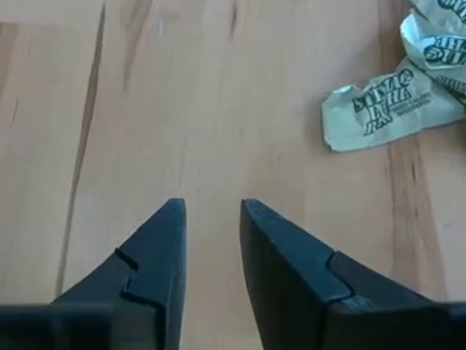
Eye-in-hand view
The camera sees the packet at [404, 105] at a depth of 16.6cm.
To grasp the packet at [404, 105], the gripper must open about 2.5cm.
